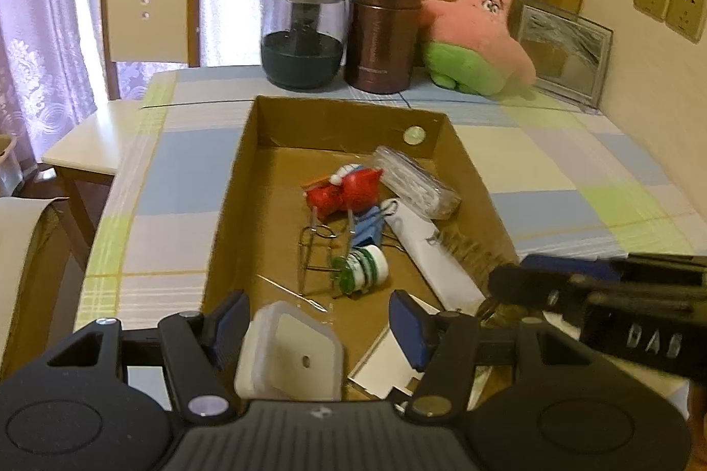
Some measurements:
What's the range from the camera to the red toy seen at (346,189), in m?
0.332 meters
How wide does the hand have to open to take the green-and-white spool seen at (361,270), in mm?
41 millimeters
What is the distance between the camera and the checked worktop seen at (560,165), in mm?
457 millimeters
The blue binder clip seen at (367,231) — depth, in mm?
323 millimeters
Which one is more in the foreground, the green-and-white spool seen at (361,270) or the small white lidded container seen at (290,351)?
the small white lidded container
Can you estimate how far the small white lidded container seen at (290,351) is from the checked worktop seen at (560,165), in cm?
45.7 centimeters
